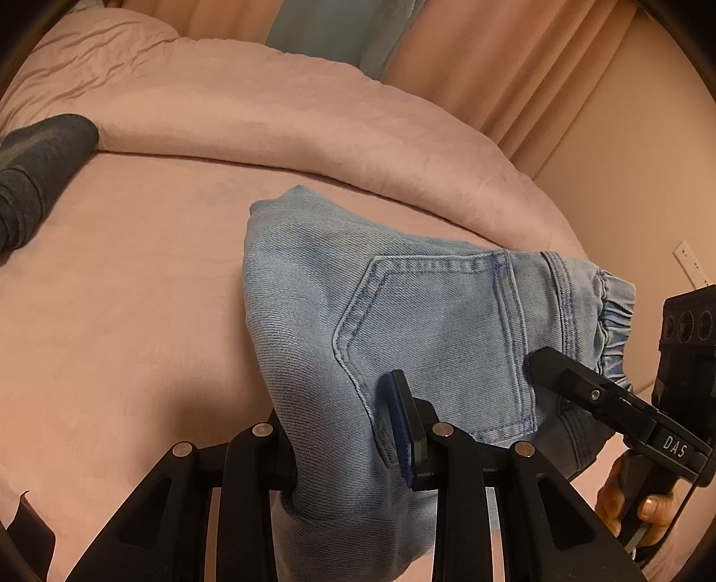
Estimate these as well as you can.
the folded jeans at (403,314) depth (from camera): 13.7 cm
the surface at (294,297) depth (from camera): 11.2 cm
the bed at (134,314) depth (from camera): 14.3 cm
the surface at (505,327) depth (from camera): 14.8 cm
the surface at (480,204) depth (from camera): 37.9 cm
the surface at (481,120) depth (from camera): 90.1 cm
